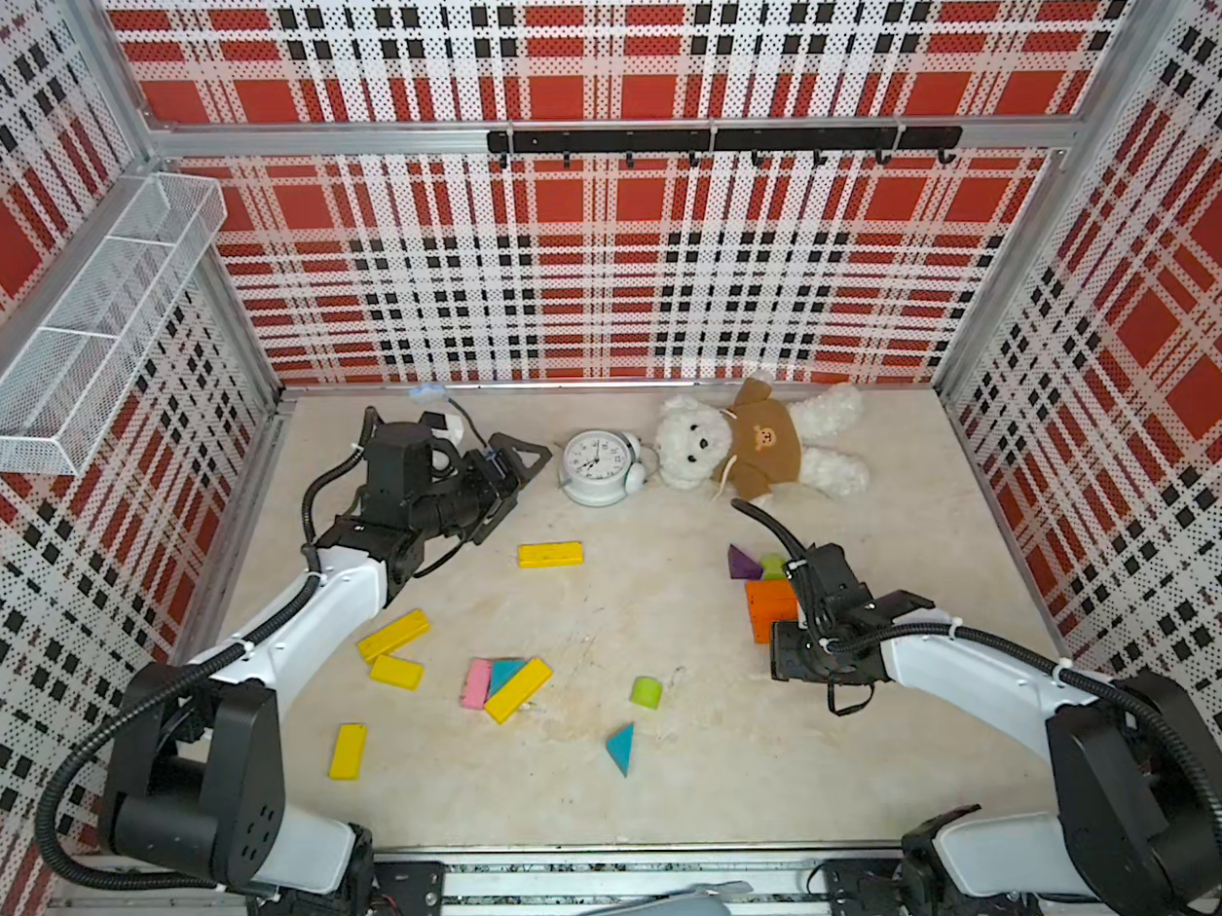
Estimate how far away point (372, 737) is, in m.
0.853
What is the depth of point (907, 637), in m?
0.606
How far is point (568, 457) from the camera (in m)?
1.084
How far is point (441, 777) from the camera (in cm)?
84.0
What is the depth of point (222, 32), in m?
0.830
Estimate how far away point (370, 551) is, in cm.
62.3
